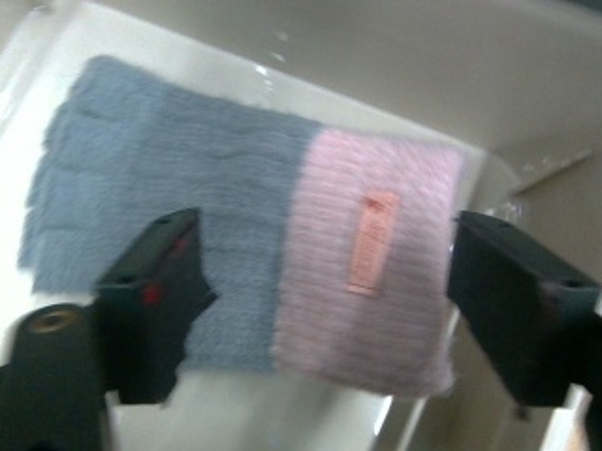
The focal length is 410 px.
Estimate the camera's range to the knitted glove at pixel (x=268, y=247).
A: 22.7 centimetres B: 8.8 centimetres C: 14.1 centimetres
C
Estimate the camera's range to the spot at pixel (x=14, y=292).
A: 37.0 centimetres B: 16.9 centimetres
B
Estimate the camera's range to the spot at pixel (x=12, y=205).
A: 4.7 centimetres B: 33.8 centimetres C: 9.1 centimetres D: 17.6 centimetres
D
Estimate the camera's range to the spot at pixel (x=394, y=363).
A: 7.2 centimetres B: 12.8 centimetres C: 4.0 centimetres
B
Estimate the camera's range to the spot at pixel (x=382, y=314).
A: 12.9 centimetres B: 6.9 centimetres C: 45.1 centimetres D: 24.1 centimetres
A
Estimate the camera's range to the spot at pixel (x=431, y=416).
A: 27.4 centimetres B: 15.1 centimetres
B
the depth at the spot at pixel (x=168, y=209)?
A: 14.8 centimetres B: 29.2 centimetres C: 57.8 centimetres
A
